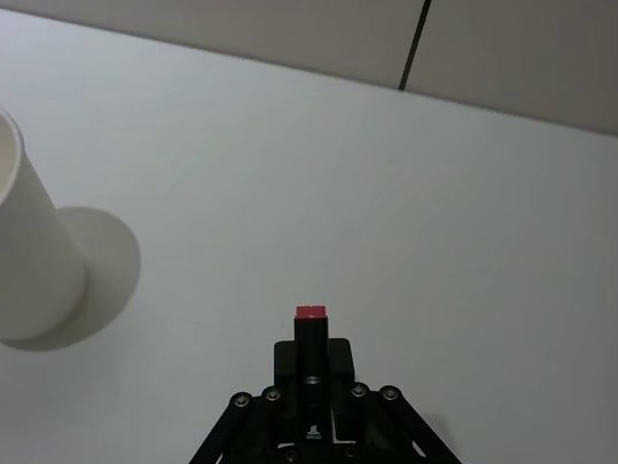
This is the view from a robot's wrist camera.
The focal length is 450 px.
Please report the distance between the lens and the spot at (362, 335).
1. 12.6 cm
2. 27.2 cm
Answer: 2.
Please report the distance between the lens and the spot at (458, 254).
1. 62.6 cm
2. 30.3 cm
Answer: 2.
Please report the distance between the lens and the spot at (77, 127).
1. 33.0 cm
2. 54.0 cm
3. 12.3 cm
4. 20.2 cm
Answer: 1.
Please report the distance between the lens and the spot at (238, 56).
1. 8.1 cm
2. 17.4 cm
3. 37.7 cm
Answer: 3.
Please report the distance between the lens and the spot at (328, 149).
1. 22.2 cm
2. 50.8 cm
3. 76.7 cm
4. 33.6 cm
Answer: 4.
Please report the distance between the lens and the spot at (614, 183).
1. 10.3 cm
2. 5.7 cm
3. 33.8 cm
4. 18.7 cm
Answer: 3.
